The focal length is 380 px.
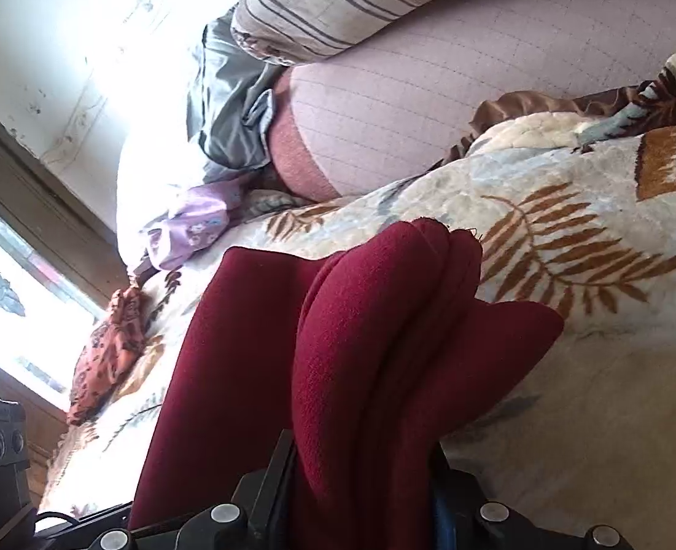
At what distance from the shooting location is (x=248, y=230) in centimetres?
58.0

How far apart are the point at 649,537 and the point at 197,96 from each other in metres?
0.78

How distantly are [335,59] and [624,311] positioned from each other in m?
0.45

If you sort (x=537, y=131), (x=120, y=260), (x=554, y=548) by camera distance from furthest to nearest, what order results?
(x=120, y=260) → (x=537, y=131) → (x=554, y=548)

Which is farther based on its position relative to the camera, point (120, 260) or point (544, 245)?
point (120, 260)

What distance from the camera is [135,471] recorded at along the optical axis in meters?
0.36

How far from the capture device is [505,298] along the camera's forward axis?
24.0 centimetres

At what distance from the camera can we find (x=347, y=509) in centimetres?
8.8

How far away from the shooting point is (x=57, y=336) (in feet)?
3.05

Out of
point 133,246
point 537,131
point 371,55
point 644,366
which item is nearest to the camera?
point 644,366

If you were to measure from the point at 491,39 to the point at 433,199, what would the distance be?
207 mm

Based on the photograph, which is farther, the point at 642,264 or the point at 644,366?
the point at 642,264

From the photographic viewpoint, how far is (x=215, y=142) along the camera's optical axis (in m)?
0.56

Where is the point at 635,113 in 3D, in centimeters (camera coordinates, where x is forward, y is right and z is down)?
(24.9, 26.9, -16.9)

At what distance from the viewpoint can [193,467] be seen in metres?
0.14

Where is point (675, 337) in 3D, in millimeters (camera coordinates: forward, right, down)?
(145, 186, 23)

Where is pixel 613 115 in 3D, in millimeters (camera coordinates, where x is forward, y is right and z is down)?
(271, 257, -170)

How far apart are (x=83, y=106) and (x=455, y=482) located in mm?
1267

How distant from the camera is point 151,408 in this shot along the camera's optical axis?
435 mm

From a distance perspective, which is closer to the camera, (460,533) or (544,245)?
(460,533)

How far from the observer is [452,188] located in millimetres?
370

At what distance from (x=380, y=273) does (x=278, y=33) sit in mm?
408

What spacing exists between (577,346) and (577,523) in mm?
100
